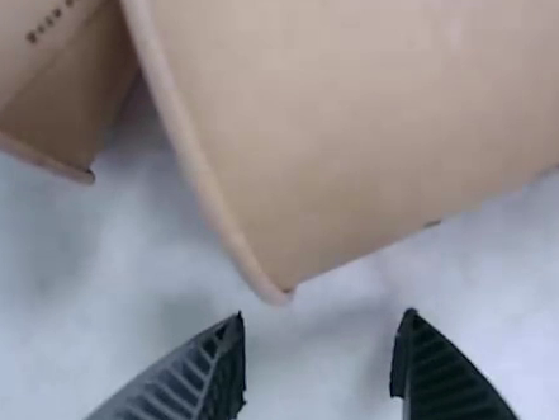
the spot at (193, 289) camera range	14 centimeters
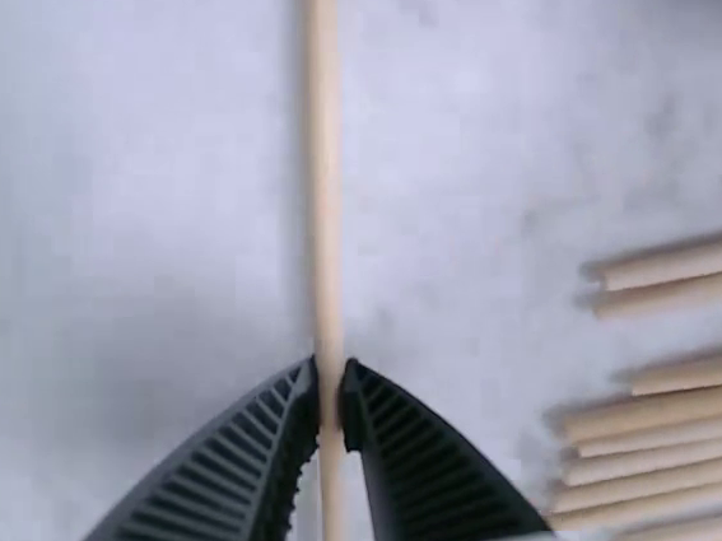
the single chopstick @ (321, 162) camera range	11 centimeters
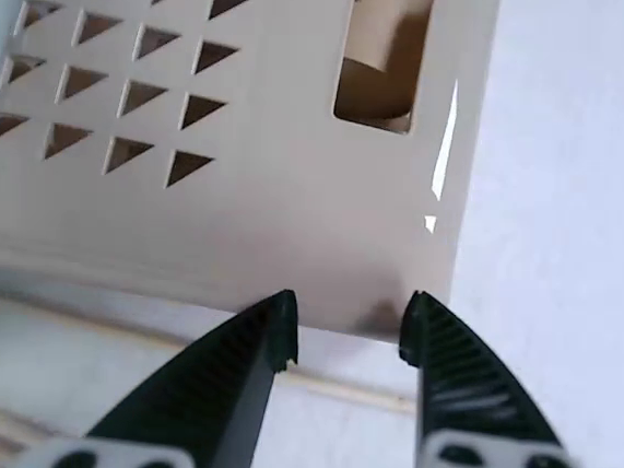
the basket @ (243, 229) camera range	14 centimeters
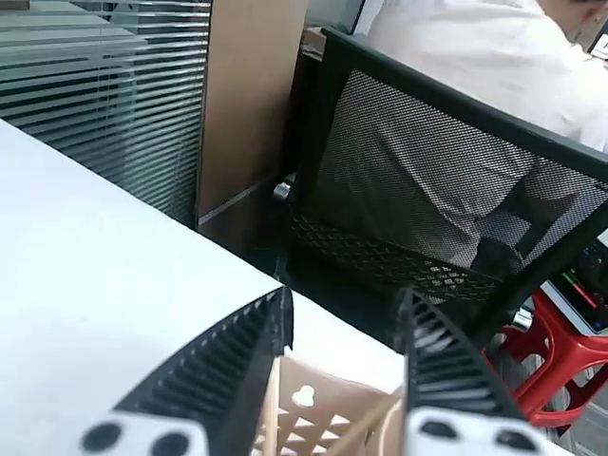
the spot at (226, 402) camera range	9 centimeters
